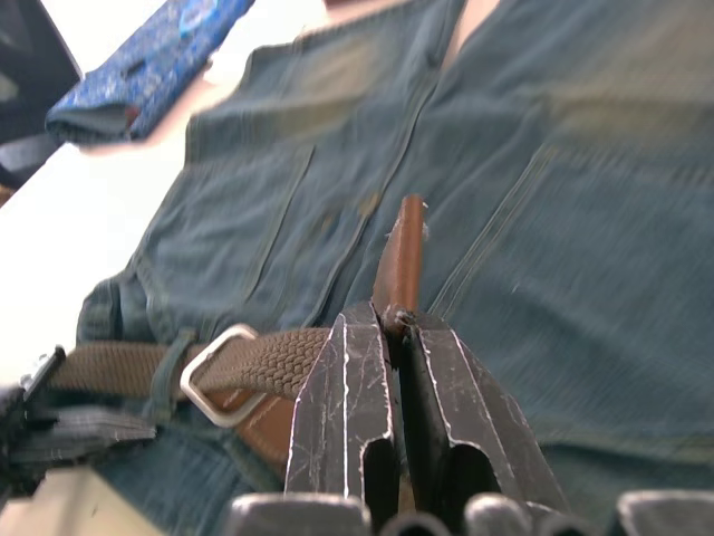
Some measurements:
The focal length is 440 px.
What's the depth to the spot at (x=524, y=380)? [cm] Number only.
18.6
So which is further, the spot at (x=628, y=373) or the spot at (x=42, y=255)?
spot at (x=42, y=255)
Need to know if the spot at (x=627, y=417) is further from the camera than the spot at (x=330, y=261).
no
